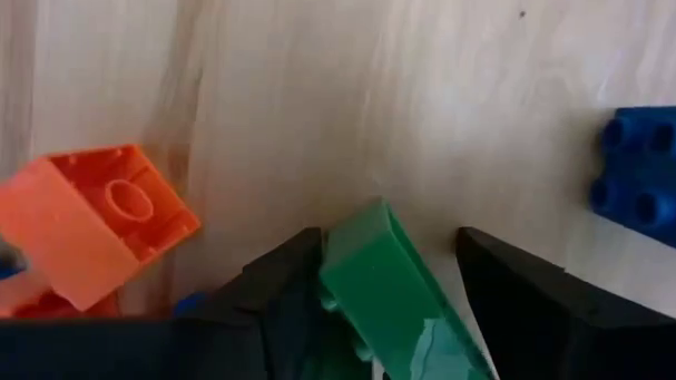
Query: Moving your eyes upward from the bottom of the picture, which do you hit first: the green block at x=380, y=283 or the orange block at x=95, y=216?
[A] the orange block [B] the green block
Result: B
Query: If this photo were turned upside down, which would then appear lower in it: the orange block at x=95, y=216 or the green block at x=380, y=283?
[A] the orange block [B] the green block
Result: A
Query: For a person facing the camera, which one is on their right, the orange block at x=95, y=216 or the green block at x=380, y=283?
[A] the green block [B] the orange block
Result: B
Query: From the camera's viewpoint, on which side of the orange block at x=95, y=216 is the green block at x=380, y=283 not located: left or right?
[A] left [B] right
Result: A
